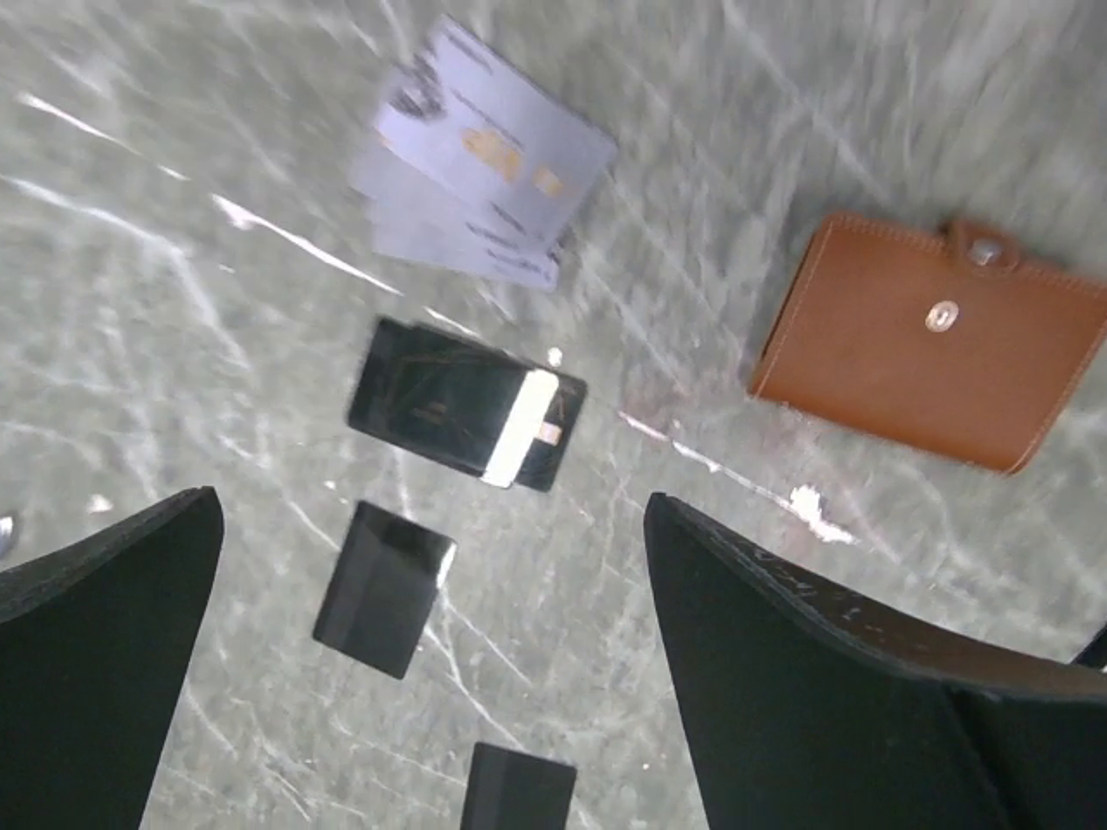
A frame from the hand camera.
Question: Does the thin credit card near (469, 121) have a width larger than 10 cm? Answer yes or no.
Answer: no

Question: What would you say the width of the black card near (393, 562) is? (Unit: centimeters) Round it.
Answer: 5

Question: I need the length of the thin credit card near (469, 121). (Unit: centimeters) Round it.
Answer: 9

